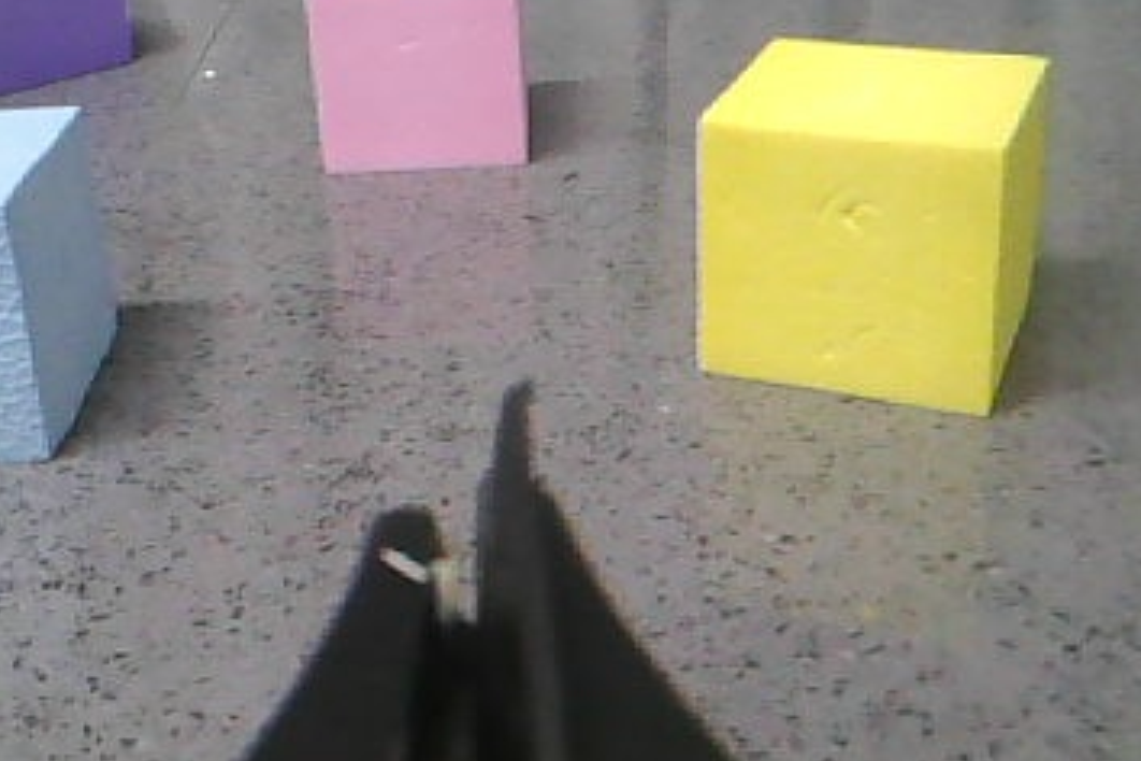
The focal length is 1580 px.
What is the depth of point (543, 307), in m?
0.389
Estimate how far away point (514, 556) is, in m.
0.102
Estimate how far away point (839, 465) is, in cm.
31.4
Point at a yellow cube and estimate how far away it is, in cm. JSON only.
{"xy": [871, 175], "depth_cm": 31.9}
